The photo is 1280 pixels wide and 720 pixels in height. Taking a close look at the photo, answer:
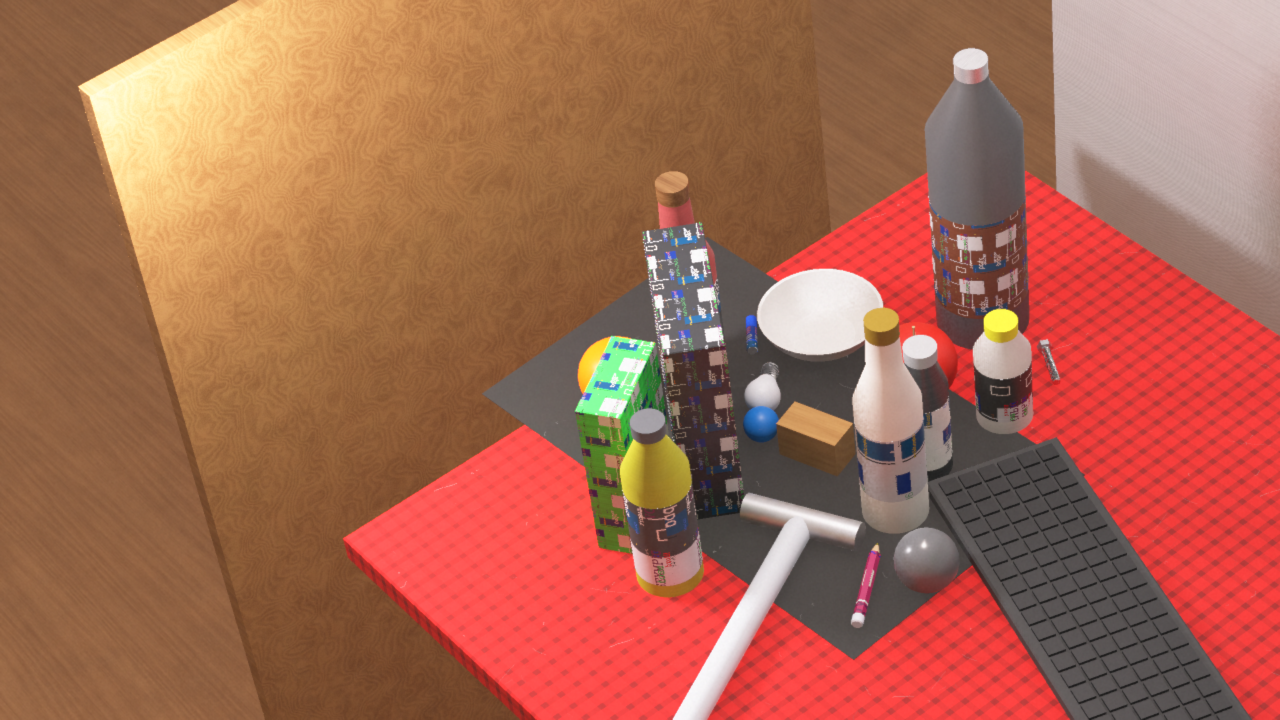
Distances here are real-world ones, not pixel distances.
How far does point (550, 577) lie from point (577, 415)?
6.96 inches

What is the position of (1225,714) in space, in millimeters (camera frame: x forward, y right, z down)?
(2573, 479, 290)

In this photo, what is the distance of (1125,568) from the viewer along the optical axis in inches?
106.33

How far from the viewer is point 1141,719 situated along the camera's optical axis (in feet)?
8.46

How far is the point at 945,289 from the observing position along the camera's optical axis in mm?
2911

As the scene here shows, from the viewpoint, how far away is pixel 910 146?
447.5 centimetres

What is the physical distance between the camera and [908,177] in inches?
174.28

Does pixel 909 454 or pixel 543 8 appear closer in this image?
pixel 909 454

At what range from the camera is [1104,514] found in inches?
108.39

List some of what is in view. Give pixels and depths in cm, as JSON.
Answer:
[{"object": "bottle", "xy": [660, 509], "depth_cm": 268.2}, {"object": "bowl", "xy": [817, 314], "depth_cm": 299.5}]

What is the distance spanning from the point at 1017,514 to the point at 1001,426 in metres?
0.12

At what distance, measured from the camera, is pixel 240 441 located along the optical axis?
310.3 cm

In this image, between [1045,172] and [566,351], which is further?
[1045,172]

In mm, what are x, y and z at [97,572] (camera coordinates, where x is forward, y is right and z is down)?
(4037, -697, 273)

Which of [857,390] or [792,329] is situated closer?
[857,390]

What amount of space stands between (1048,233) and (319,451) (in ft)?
2.51

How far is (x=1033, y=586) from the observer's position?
269.8cm

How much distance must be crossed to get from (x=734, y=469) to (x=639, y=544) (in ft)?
0.40
